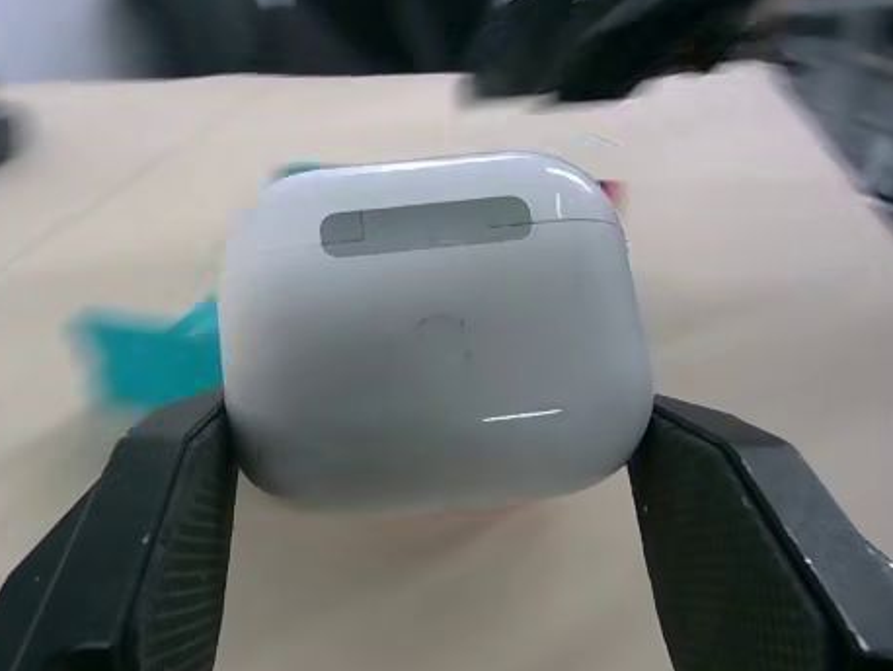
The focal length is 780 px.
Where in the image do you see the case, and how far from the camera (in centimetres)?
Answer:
<431, 315>, 8.7cm
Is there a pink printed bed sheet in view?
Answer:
no
